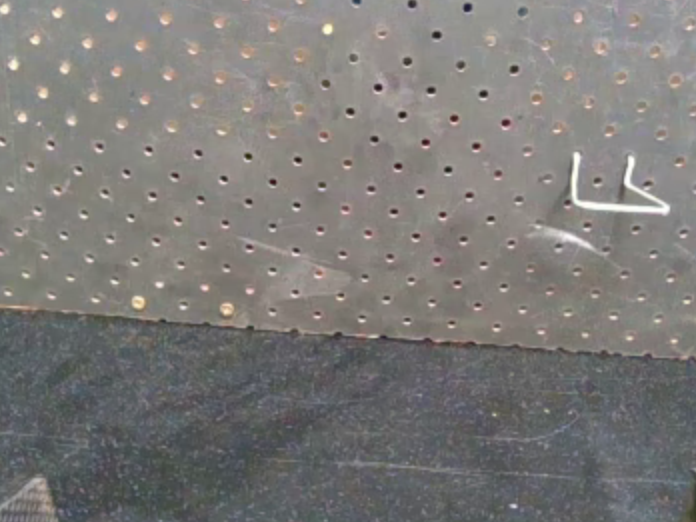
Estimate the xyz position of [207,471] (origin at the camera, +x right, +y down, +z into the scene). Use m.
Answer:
(-0.063, 0.095, 0.290)

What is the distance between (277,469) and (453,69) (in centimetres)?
20.5

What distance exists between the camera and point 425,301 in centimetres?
36.8

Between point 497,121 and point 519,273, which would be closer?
point 497,121

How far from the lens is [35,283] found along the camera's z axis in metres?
0.38

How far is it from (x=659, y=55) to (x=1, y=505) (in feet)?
1.05

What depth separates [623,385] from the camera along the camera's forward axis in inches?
13.94

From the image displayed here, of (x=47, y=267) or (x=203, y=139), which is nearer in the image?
(x=203, y=139)

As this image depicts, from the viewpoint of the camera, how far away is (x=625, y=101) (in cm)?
31.6

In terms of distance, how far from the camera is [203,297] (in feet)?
1.23

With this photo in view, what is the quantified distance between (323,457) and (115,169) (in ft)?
0.60

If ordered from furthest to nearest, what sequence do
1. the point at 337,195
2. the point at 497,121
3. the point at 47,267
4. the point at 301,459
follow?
the point at 47,267 > the point at 337,195 > the point at 497,121 > the point at 301,459

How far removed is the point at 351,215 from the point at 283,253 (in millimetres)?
44

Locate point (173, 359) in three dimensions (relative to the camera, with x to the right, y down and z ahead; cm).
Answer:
(-9.6, 5.4, 35.4)

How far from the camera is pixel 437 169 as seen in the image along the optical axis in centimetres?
33.5

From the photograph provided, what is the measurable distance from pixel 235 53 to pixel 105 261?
0.14 meters

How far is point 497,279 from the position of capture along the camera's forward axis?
0.36 m

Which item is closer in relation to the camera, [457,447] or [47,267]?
[457,447]

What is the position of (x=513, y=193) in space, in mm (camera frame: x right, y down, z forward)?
(86, -35, 338)

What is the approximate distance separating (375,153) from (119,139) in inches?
5.21

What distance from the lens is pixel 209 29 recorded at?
0.31m

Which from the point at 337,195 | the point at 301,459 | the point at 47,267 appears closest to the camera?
the point at 301,459

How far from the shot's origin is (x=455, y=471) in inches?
11.68
